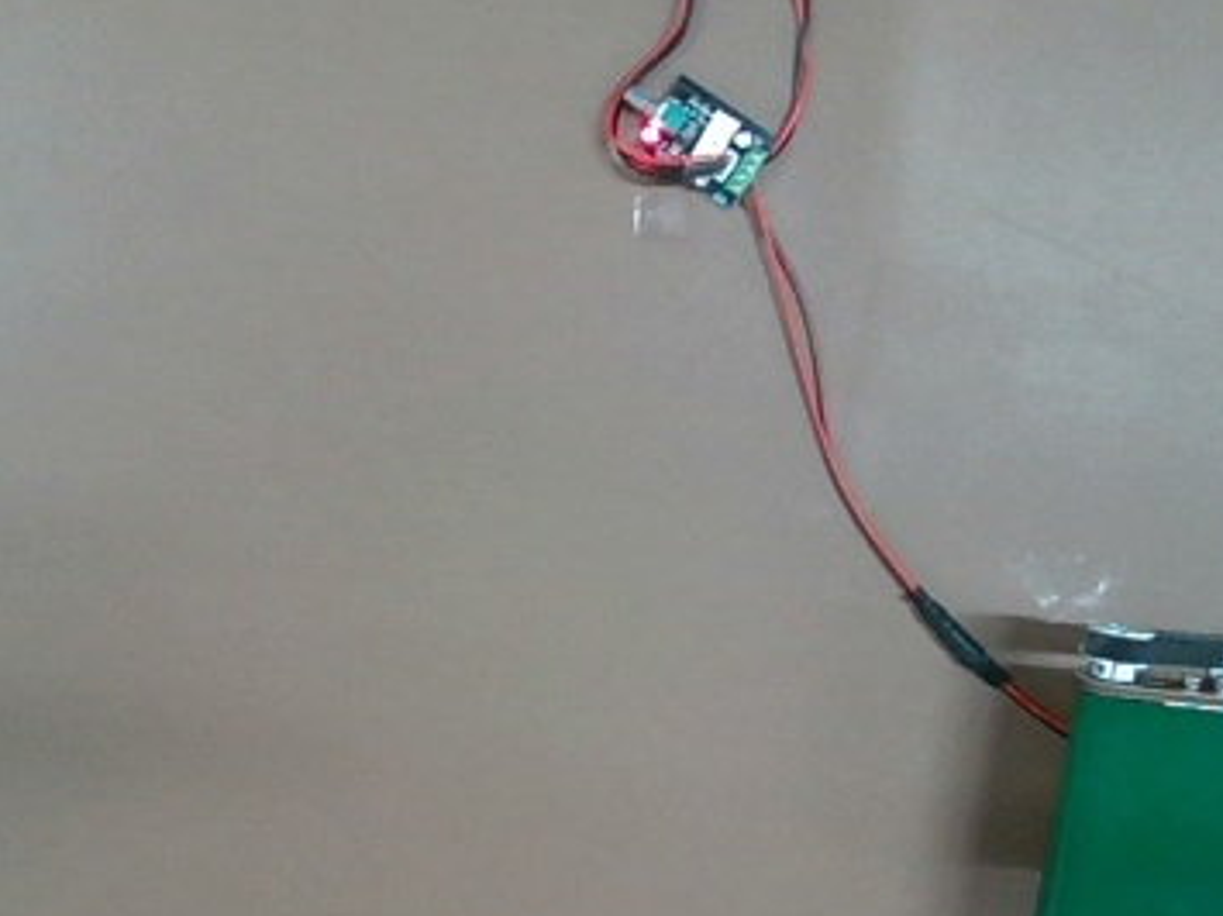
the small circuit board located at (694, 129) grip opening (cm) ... 3.4
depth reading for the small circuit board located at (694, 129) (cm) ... 55.7
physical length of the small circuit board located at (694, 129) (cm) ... 5.3
